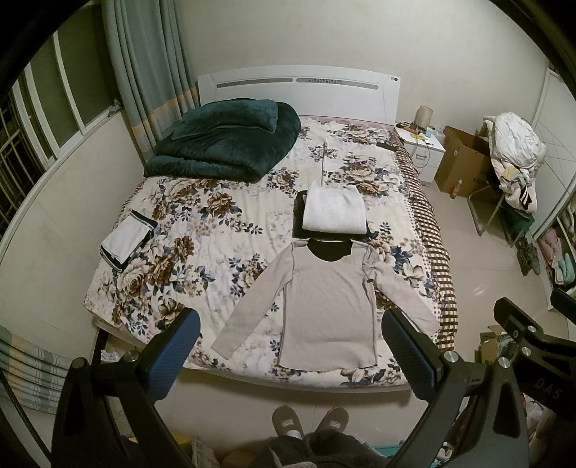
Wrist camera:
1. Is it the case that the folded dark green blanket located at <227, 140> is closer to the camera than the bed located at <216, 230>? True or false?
false
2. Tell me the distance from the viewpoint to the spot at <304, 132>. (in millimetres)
1364 millimetres, roughly.
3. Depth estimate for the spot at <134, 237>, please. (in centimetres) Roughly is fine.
83 centimetres.
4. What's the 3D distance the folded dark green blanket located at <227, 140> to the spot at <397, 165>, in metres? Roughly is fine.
Looks like 0.96 metres.
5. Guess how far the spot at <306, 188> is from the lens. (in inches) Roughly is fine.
I'd say 40 inches.
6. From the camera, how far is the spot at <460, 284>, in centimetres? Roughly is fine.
It's about 115 centimetres away.
